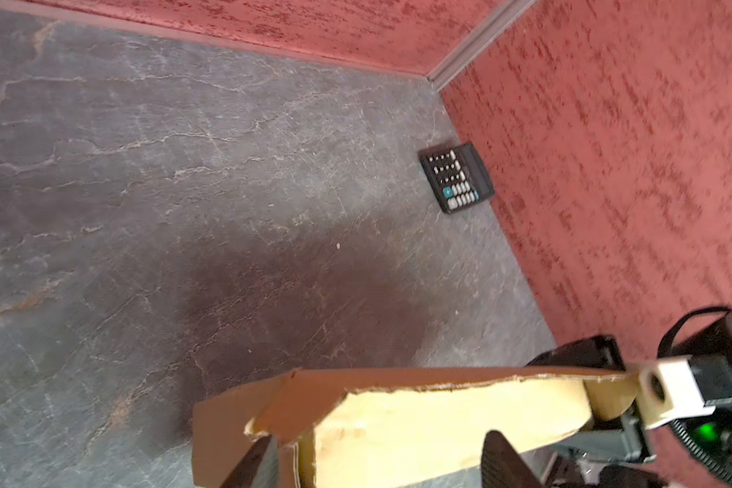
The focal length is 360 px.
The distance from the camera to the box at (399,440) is seven inches.
